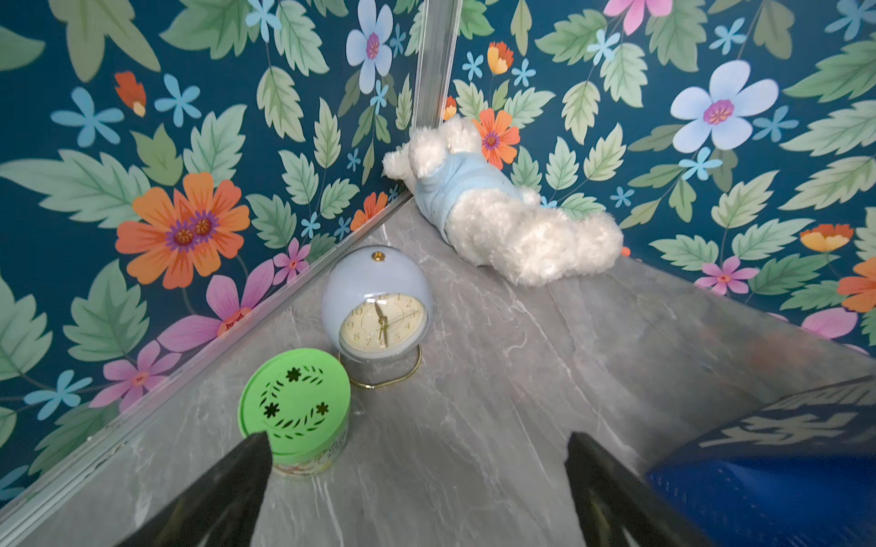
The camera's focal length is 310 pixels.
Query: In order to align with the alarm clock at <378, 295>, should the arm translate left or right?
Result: I'm going with left.
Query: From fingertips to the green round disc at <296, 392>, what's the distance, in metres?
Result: About 0.137 metres from the green round disc at <296, 392>.
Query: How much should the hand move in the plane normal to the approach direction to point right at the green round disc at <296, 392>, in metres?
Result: The alignment correction needed for the green round disc at <296, 392> in gripper coordinates is 0.083 metres to the left and 0.067 metres down.
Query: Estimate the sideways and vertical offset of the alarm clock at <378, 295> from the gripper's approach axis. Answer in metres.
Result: The alignment correction needed for the alarm clock at <378, 295> in the gripper's frame is 0.033 metres to the left and 0.025 metres down.
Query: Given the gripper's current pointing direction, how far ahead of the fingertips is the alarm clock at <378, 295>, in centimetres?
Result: The alarm clock at <378, 295>: 13.2 centimetres.
